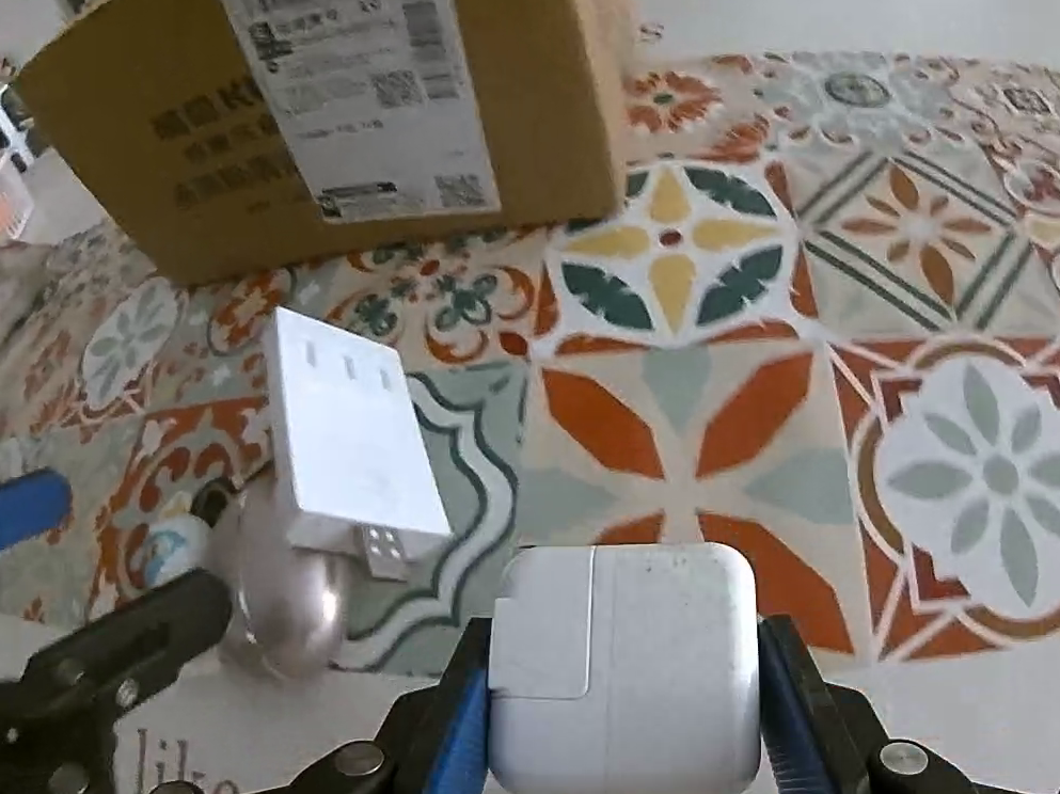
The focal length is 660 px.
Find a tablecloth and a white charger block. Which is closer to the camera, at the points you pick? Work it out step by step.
Tablecloth: at (993, 477), depth ≈ 16.5 cm
White charger block: at (626, 680), depth ≈ 10.0 cm
Comparison: 10.0 < 16.5
Closer: white charger block
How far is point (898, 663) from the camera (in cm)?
14.8
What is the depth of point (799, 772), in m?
0.085
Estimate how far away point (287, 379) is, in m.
0.169
